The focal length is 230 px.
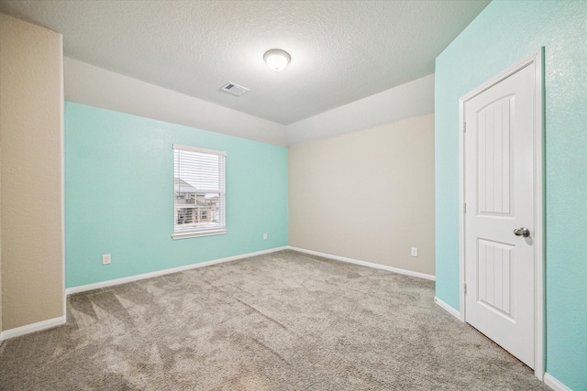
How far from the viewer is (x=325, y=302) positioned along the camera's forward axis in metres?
2.62

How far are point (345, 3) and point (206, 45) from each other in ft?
4.48

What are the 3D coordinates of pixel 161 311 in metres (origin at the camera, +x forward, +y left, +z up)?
(2.41, 1.38, -1.22)

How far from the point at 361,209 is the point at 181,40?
349 cm

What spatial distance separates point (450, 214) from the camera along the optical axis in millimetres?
2311

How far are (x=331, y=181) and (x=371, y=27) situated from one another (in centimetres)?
284

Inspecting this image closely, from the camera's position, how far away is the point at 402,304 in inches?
99.8

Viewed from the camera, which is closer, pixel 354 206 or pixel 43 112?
pixel 43 112

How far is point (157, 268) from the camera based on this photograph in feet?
11.7

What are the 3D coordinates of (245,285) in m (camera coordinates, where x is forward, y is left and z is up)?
(3.16, 0.66, -1.23)

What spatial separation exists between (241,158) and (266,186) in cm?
82

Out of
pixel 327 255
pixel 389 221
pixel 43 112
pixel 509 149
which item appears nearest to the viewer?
pixel 509 149

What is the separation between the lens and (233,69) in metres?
2.73

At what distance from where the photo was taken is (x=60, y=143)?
215cm

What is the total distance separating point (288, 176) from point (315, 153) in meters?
0.93

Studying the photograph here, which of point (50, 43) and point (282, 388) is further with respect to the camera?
point (50, 43)

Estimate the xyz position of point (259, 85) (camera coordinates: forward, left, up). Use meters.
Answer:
(3.15, 0.47, 1.50)

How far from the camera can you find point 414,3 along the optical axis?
1.84m

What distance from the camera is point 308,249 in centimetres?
507

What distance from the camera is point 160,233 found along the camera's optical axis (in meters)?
3.63

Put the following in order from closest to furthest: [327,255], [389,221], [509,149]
[509,149] < [389,221] < [327,255]

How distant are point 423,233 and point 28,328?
14.8 ft

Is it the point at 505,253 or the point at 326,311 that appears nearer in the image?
the point at 505,253
